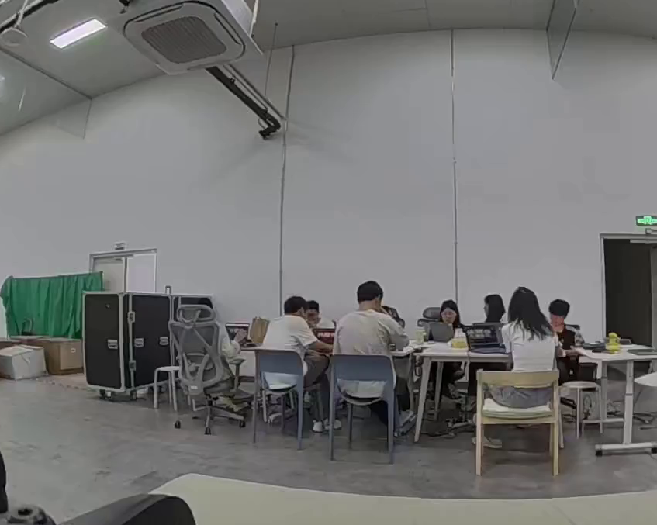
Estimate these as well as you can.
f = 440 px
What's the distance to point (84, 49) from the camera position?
Approx. 265.4 inches.
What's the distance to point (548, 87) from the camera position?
Approx. 227.3 inches.
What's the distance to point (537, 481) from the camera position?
Approx. 91.2 inches.
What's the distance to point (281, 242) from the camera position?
Approx. 265.0 inches.
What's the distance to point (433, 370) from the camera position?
Approx. 165.2 inches.
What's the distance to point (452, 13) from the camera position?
Approx. 232.6 inches.
